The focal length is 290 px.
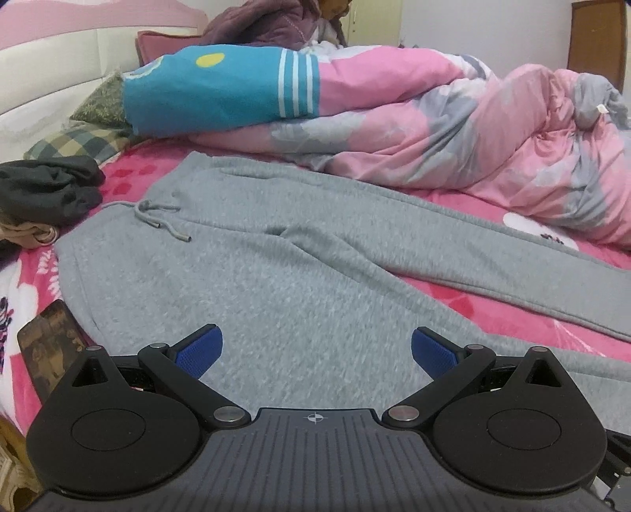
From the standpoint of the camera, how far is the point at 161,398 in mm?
64

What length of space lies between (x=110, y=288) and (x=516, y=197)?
0.667m

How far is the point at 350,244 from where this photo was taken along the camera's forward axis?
1.114 ft

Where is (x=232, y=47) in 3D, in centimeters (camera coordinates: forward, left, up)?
(49.6, 18.1, 45.3)

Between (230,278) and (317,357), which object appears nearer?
(317,357)

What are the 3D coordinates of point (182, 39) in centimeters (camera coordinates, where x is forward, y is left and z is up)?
(89.5, 56.8, 93.1)

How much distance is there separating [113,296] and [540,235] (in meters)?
0.663

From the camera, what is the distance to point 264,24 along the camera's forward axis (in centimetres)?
69.1

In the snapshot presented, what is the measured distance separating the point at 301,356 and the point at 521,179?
54.0 centimetres

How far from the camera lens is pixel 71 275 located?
0.241 metres

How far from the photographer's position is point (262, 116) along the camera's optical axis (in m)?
0.507

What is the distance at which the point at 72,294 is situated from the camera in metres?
0.223

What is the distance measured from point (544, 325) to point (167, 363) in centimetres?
37.6

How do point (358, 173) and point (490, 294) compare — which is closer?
point (490, 294)

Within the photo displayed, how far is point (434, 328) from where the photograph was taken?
0.839 feet

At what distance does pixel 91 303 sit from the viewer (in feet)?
0.727

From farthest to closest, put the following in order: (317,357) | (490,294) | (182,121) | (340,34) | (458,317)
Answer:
1. (340,34)
2. (182,121)
3. (490,294)
4. (458,317)
5. (317,357)
